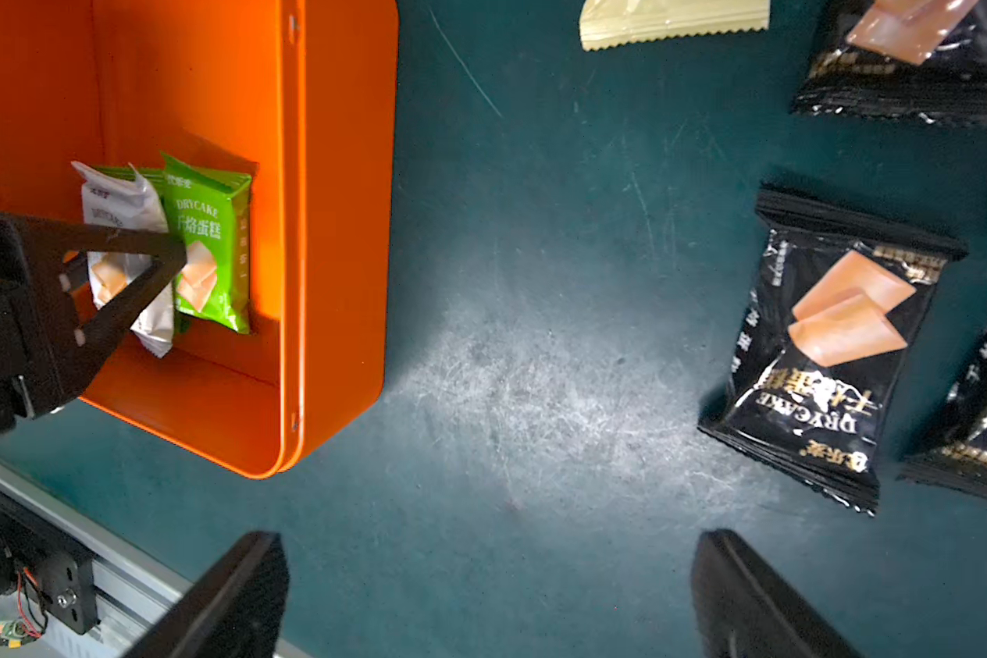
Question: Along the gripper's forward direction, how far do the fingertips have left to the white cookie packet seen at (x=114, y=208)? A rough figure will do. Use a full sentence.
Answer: Looking down the gripper's axis, the fingertips are behind the white cookie packet seen at (x=114, y=208) by 17 cm.

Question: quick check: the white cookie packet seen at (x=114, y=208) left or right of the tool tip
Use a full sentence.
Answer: In the photo, the white cookie packet seen at (x=114, y=208) is found to the left of the gripper.

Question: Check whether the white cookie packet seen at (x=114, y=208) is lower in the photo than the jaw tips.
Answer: No.

